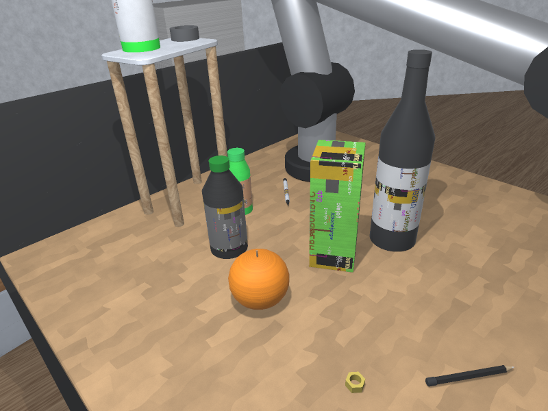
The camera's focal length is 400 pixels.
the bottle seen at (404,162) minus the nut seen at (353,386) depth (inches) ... 5.0
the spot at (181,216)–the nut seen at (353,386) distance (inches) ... 16.7
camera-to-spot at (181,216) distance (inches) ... 28.6
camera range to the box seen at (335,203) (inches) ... 21.8
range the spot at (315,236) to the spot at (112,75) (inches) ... 16.0
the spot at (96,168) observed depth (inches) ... 32.2
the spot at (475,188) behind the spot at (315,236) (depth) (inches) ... 8.7
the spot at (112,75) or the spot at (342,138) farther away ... spot at (342,138)
